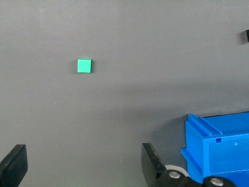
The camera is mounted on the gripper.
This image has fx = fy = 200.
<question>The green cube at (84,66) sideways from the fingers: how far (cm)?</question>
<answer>2.6 centimeters left</answer>
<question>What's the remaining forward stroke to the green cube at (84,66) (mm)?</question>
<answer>382 millimeters</answer>
